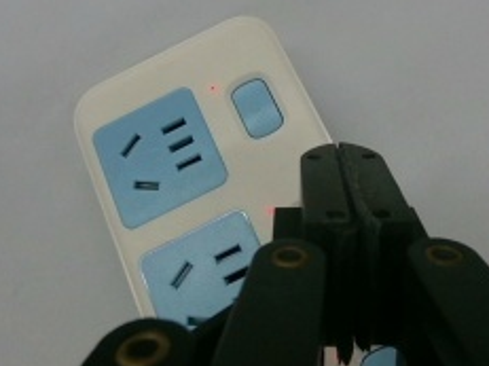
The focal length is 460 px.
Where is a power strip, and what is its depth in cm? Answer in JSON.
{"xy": [200, 125], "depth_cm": 13.9}
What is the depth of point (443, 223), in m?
0.155
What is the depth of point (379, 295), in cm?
7.7
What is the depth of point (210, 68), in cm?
14.4
